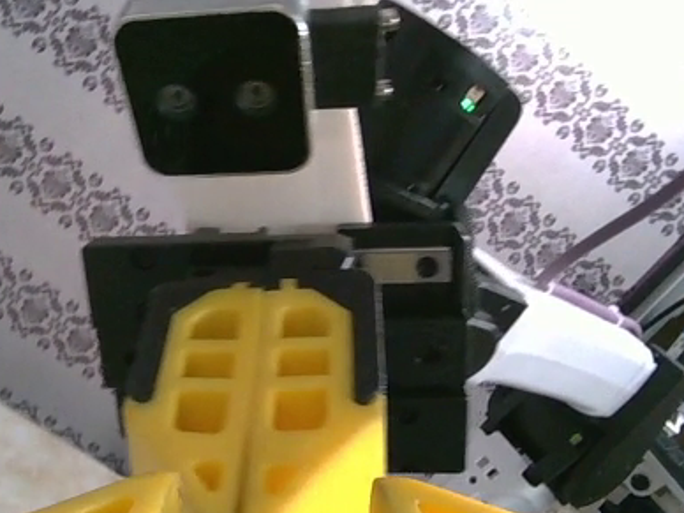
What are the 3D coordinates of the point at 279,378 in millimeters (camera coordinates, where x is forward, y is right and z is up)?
(137, -13, -24)

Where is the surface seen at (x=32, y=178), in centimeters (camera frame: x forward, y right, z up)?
(68.5, -31.8, 8.0)

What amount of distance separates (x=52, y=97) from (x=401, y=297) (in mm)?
584

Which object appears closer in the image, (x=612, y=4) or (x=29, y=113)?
(x=29, y=113)

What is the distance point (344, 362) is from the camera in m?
0.140

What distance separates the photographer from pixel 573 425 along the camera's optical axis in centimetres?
48.6

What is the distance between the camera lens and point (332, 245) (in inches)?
6.78

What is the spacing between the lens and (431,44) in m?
0.238

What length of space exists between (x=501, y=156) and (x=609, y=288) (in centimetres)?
21.3

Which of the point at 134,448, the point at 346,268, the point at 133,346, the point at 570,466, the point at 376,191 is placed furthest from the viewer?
the point at 570,466

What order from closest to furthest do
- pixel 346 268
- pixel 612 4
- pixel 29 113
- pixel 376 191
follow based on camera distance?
pixel 346 268
pixel 376 191
pixel 29 113
pixel 612 4

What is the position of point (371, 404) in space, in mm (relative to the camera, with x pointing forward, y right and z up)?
(132, 5, -28)

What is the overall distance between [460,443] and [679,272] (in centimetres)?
70.8

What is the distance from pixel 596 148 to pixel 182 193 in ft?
2.244

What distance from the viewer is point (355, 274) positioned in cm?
16.1

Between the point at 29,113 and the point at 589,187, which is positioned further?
the point at 589,187

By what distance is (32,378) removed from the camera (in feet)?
2.469

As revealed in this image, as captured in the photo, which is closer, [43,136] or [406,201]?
[406,201]

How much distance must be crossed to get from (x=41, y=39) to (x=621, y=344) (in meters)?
0.569

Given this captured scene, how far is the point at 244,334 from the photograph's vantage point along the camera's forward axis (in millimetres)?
147

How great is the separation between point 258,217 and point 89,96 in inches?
21.79

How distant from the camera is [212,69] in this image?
0.151 m

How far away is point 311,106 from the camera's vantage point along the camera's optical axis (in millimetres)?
160
